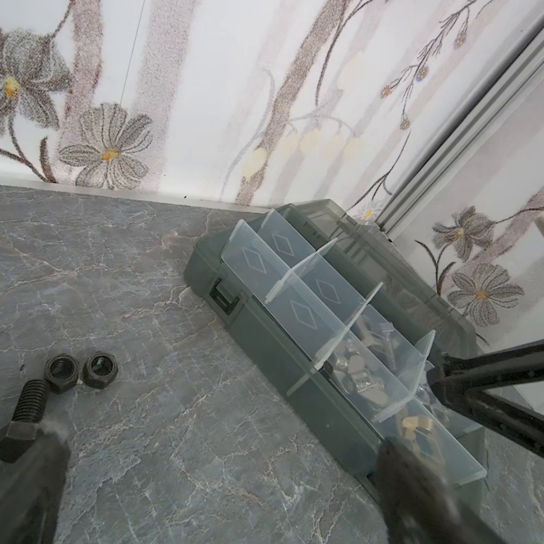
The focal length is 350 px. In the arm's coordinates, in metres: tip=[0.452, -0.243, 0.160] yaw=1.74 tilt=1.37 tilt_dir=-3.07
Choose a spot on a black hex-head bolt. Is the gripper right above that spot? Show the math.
Black hex-head bolt: at (15, 436)
Where the gripper would land: below the picture
Error right in the picture ≈ -0.060 m
Error up in the picture ≈ 0.045 m
Picture right, in the arm's axes = (cos(yaw), sin(yaw)) = (cos(1.74), sin(1.74)) = (-0.168, 0.986)
Picture up, in the arm's axes = (-sin(yaw), cos(yaw)) = (-0.986, -0.168)
Move = error right × picture right + error up × picture up = -0.060 × (-0.168, 0.986) + 0.045 × (-0.986, -0.168) = (-0.034, -0.067) m
New position = tip + move = (0.452, -0.243) + (-0.034, -0.067) = (0.418, -0.310) m
Distance to move = √((-0.034)² + (-0.067)²) = 0.075 m
Lined up (within 0.02 m)? 0.075 ≥ 0.02, so no
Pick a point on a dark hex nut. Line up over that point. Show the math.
Dark hex nut: at (60, 367)
Where the gripper would land: below the picture
Error right in the picture ≈ -0.052 m
Error up in the picture ≈ 0.096 m
Picture right, in the arm's axes = (cos(yaw), sin(yaw)) = (cos(1.74), sin(1.74)) = (-0.168, 0.986)
Picture up, in the arm's axes = (-sin(yaw), cos(yaw)) = (-0.986, -0.168)
Move = error right × picture right + error up × picture up = -0.052 × (-0.168, 0.986) + 0.096 × (-0.986, -0.168) = (-0.086, -0.067) m
New position = tip + move = (0.452, -0.243) + (-0.086, -0.067) = (0.366, -0.310) m
Distance to move = √((-0.086)² + (-0.067)²) = 0.109 m
Lined up before the move (within 0.02 m)? 0.109 ≥ 0.02, so no
